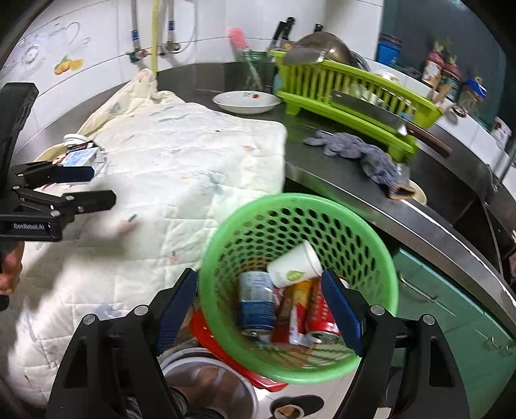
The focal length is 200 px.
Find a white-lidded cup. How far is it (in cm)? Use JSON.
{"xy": [300, 264], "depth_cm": 31.7}
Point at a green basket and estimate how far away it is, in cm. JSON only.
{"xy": [262, 230], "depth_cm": 34.0}
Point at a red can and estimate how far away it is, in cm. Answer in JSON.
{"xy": [321, 327], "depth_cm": 24.8}
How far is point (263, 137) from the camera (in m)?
0.334
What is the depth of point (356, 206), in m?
0.293
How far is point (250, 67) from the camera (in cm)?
56.6
